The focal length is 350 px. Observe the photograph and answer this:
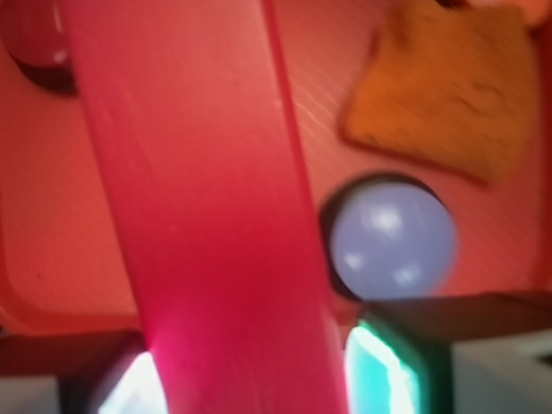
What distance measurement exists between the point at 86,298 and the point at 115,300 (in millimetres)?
22

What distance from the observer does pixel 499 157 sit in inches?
9.35

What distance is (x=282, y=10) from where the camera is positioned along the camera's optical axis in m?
0.244

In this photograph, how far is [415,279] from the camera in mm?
214

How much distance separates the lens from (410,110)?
23.4cm

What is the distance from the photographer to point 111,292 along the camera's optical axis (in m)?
0.241

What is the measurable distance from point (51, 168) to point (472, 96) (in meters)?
0.293

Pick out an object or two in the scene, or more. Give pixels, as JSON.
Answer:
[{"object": "red block", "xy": [197, 213]}]

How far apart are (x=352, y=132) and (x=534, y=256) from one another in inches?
6.33

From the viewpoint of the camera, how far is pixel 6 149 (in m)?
0.239

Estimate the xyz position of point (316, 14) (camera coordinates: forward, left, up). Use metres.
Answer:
(0.244, -0.028, 0.132)

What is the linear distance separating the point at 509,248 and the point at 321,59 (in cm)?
18.7

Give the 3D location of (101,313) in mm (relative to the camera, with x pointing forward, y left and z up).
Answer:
(240, 127, -77)

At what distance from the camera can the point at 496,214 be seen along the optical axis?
0.247 m

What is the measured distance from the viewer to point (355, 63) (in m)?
0.245
